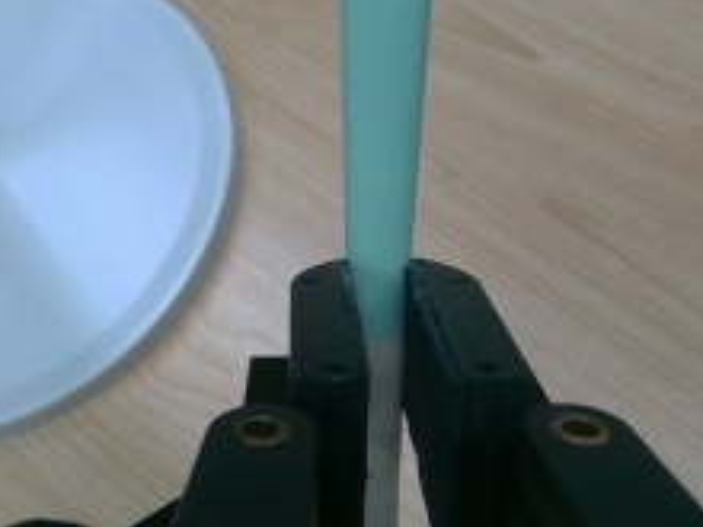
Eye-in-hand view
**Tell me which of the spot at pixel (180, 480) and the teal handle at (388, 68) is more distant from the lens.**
spot at pixel (180, 480)

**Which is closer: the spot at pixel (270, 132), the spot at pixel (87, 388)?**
spot at pixel (87, 388)

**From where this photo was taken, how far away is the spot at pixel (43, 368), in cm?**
22.9

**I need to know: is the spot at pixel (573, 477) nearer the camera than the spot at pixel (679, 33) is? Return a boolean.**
True

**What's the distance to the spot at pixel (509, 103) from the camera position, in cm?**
27.0

